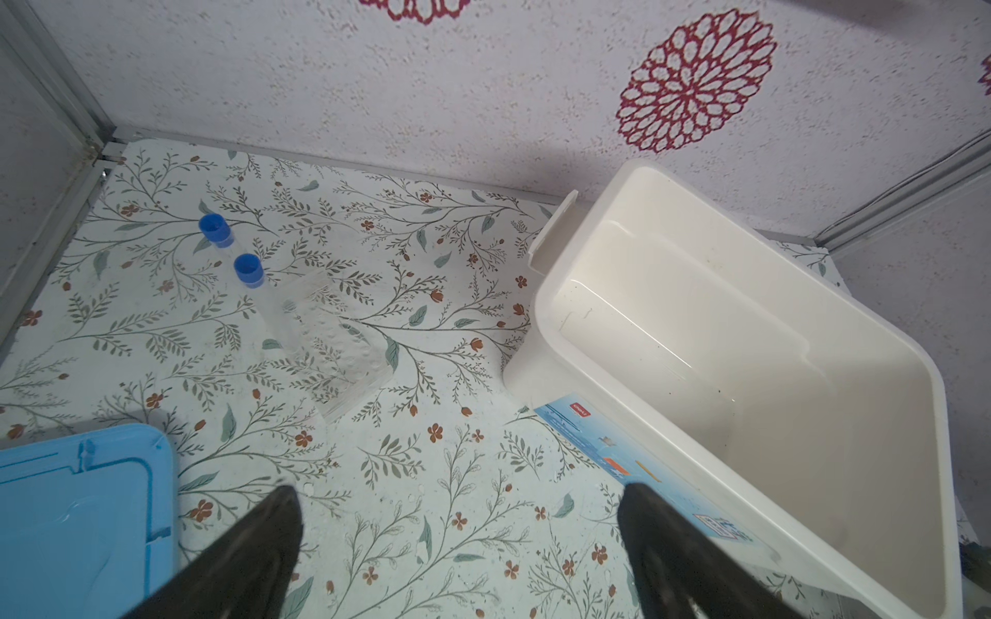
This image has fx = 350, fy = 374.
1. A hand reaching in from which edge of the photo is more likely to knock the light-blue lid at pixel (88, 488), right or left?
left
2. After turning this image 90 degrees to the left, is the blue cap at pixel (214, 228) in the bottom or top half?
bottom
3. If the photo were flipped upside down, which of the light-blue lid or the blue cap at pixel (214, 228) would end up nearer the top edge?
the light-blue lid
